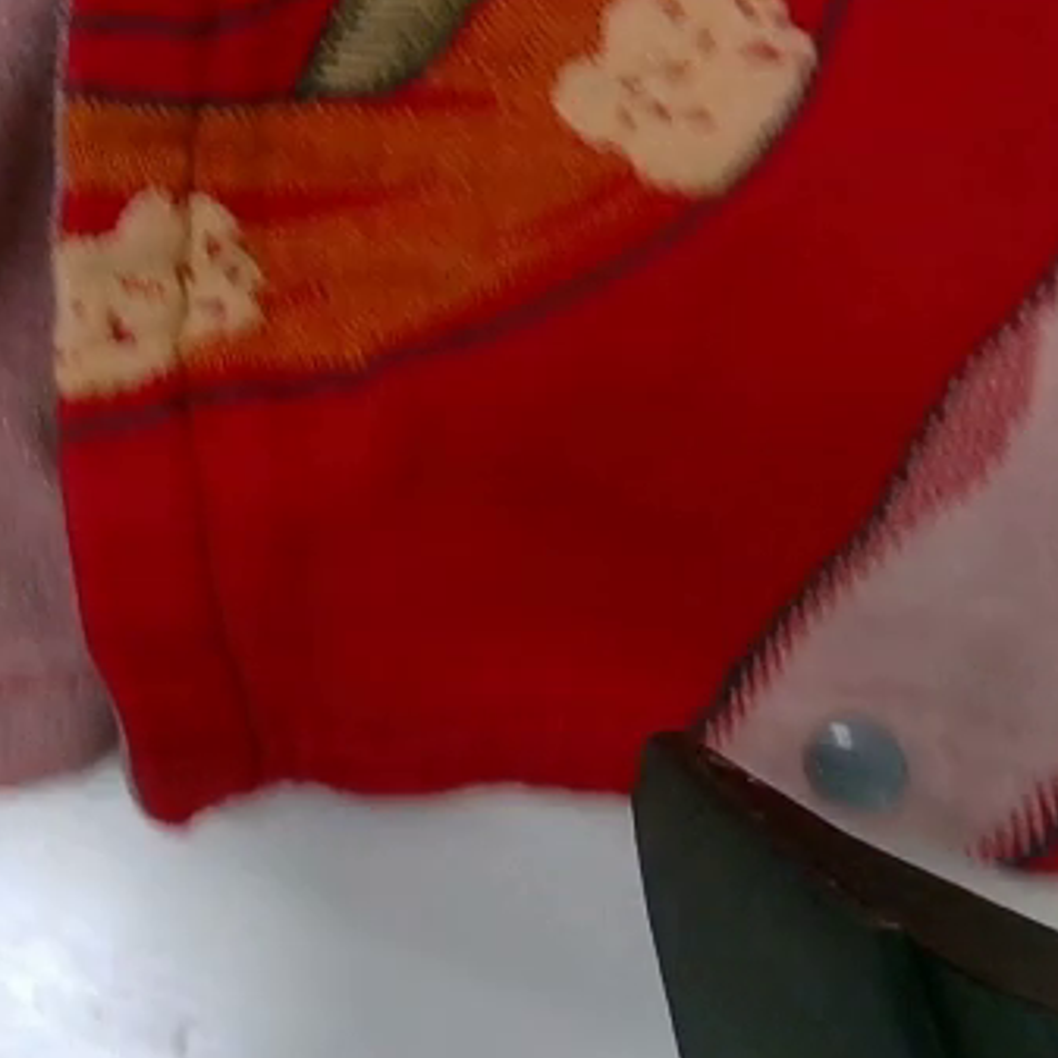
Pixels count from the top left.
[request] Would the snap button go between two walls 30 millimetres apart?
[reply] Yes
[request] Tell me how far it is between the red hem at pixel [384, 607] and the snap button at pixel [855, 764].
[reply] About 75 millimetres
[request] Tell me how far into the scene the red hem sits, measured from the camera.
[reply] About 181 millimetres
